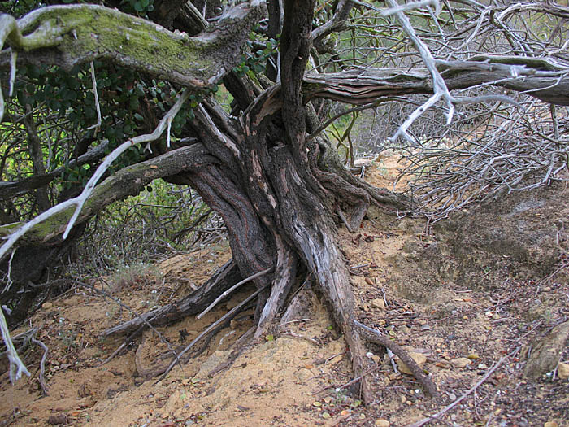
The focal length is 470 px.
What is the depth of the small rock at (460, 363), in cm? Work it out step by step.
Opposite edges: (451, 363), (471, 361)
Real size ≈ 10.3 cm
Apparent size = √((471 - 451)² + (363 - 361)²) = 20 px
Depth = focal length × real size / apparent size = 470 × 10.3 / 20 = 242.1 cm
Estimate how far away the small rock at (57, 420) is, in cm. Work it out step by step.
Opposite edges: (46, 421), (68, 420)
Real size ≈ 13.7 cm
Apparent size = √((68 - 46)² + (421 - 420)²) = 22 px
Depth = focal length × real size / apparent size = 470 × 13.7 / 22 = 292.7 cm
